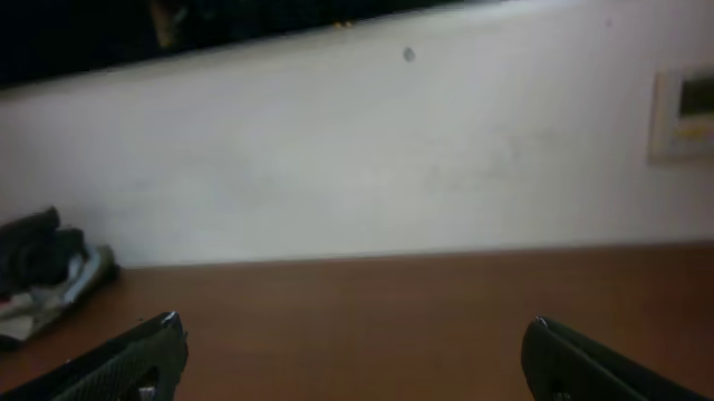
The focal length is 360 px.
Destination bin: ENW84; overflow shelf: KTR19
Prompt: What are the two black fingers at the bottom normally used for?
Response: Gripping and holding objects

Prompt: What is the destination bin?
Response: ENW84

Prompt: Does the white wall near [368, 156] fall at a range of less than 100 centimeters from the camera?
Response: Yep.

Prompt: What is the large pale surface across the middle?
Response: It is a white wall.

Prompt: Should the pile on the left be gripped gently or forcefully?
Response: Gently

